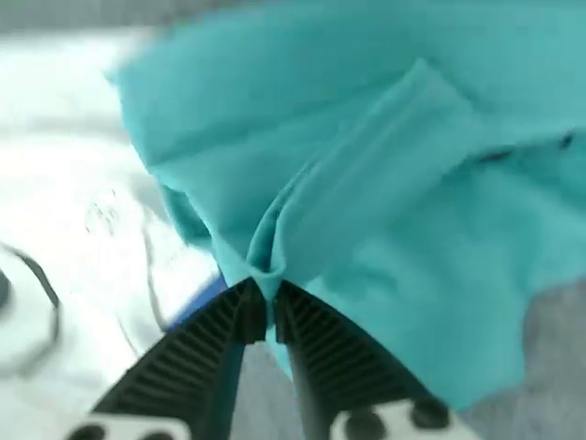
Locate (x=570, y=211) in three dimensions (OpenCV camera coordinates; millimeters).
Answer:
(127, -4, 192)

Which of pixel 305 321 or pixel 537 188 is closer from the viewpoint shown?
pixel 305 321

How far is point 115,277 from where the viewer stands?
0.211 m

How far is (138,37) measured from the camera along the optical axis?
0.660ft

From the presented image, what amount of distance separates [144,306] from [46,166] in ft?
0.276

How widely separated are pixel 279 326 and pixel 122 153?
0.417 ft

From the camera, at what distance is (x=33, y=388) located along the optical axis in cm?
19.5

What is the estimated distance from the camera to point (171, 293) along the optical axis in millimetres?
218

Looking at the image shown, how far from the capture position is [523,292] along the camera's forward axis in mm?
206

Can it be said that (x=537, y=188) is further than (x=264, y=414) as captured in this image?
No

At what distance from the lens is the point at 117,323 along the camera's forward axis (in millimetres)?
207

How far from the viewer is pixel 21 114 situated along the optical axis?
0.689ft

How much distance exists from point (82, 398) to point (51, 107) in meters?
0.144

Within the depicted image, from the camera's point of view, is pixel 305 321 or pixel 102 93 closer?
pixel 305 321

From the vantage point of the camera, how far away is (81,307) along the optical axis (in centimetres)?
21.3

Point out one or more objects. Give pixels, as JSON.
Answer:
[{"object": "teal shirt", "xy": [386, 181]}]

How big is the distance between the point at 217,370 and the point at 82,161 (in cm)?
15.0

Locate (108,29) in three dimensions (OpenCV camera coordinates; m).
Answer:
(-0.090, -0.093, 0.205)
